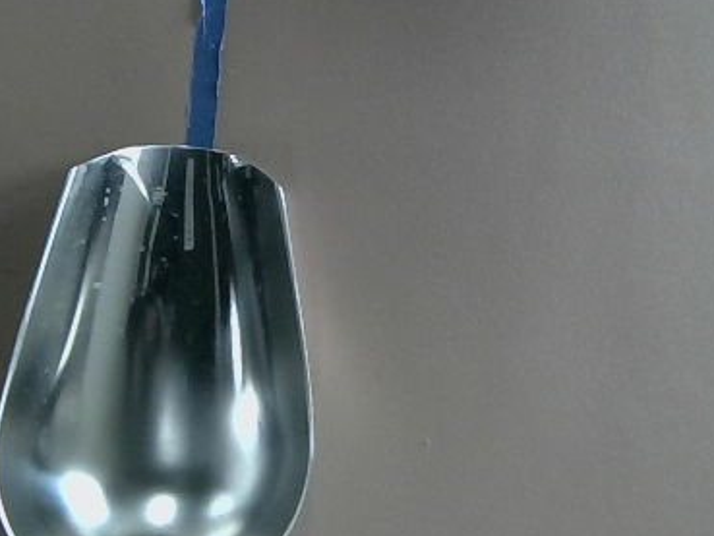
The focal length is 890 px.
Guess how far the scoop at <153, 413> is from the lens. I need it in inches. Depth: 11.3in.
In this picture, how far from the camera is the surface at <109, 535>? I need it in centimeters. That's 28.3cm.
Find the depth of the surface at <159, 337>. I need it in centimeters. Its depth is about 29.0cm.
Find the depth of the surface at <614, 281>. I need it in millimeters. The depth is 320mm.
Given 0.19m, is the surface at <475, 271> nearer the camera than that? No.
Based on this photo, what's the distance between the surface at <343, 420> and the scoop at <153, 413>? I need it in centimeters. Estimated: 6.8cm.
